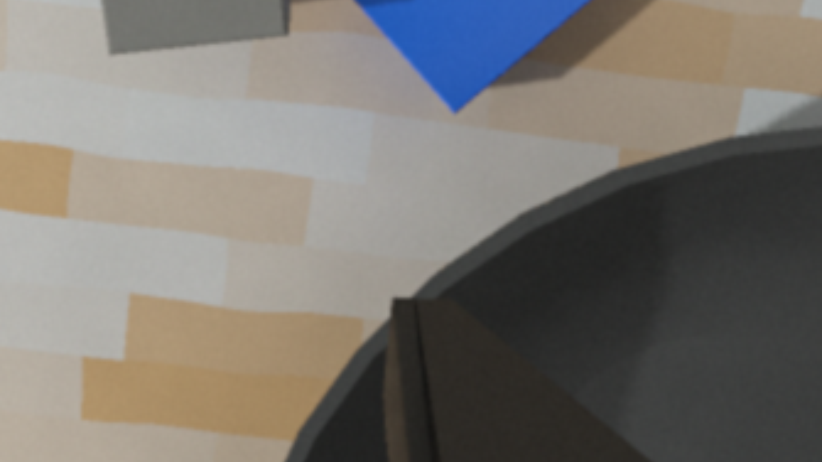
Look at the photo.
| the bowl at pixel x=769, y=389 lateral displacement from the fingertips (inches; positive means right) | 4.3 |
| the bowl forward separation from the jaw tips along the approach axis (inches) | 3.7 |
